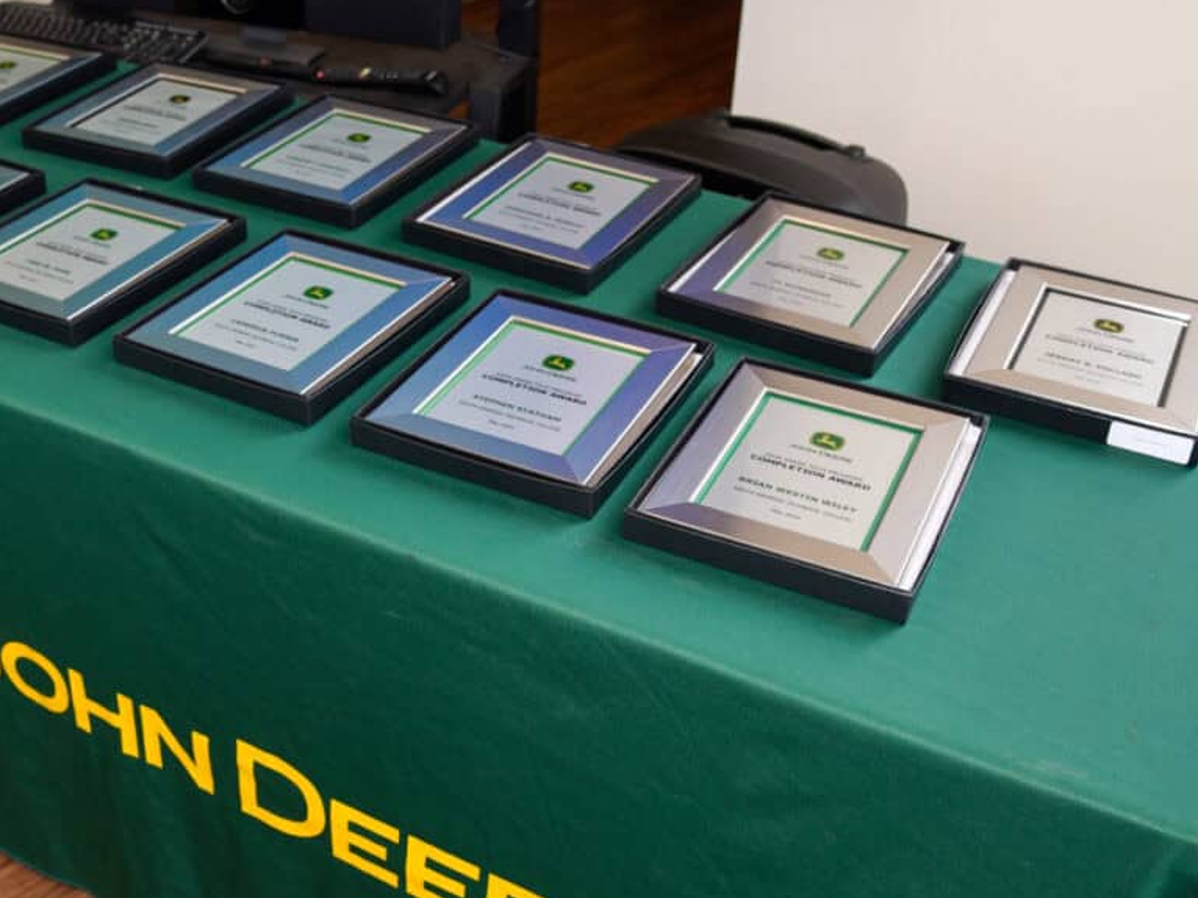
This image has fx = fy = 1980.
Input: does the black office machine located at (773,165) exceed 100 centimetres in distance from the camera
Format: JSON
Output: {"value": true}
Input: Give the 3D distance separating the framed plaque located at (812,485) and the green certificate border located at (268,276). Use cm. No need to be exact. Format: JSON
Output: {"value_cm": 60}
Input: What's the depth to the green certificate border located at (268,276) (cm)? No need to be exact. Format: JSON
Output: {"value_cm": 193}
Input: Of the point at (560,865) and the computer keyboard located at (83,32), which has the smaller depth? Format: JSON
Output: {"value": "point at (560,865)"}
